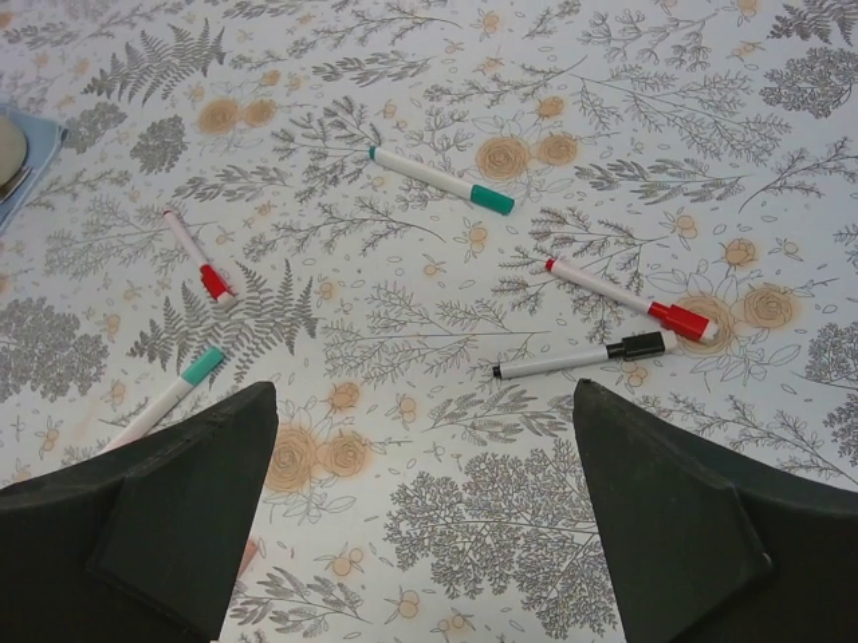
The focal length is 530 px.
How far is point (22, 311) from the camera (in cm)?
44.2
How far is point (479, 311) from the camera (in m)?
0.357
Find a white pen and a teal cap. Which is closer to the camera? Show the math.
White pen: at (660, 342), depth ≈ 31.5 cm
Teal cap: at (207, 362), depth ≈ 38.0 cm
Depths: 31.5 < 38.0
Answer: white pen
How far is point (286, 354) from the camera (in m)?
0.377
